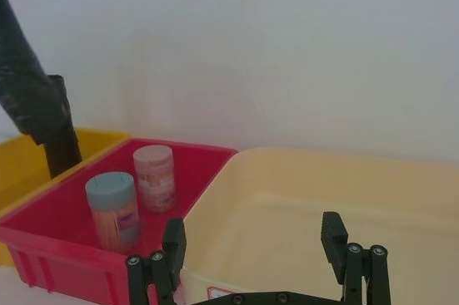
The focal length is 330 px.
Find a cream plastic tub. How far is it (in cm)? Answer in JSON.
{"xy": [437, 215], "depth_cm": 39.6}
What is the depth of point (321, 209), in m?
0.43
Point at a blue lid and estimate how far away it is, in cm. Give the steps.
Position in the image: (110, 190)
Edge pixels: (86, 196), (133, 187)
Size in the image = sqrt((133 - 86)^2 + (196 - 187)^2) = 48 px
True size ≈ 4.6 cm
Distance from the camera = focal length * true size / size in the image = 330 * 4.6 / 48 = 31.6 cm
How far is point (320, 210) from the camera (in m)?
0.43
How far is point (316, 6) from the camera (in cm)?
39.8
